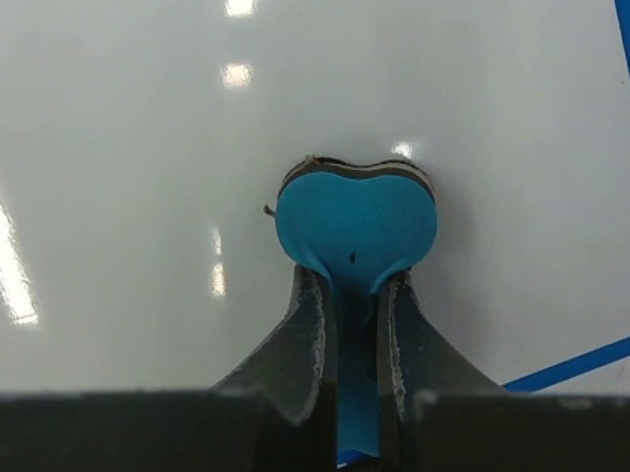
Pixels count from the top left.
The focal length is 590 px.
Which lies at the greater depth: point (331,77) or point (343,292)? point (331,77)
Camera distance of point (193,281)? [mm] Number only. 223
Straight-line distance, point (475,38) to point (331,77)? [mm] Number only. 61
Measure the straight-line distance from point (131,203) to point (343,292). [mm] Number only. 136
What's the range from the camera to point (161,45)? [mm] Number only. 257
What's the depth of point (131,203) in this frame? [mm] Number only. 238
